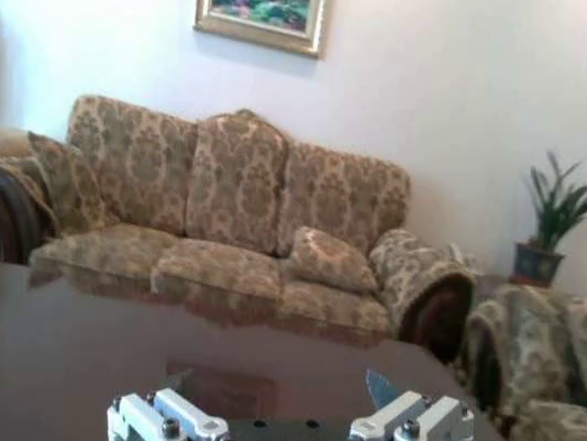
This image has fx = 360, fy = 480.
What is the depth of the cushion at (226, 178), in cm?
213.1
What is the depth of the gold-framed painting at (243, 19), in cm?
226.0
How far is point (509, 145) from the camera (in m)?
2.363
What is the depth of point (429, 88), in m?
2.313
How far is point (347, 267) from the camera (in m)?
1.736
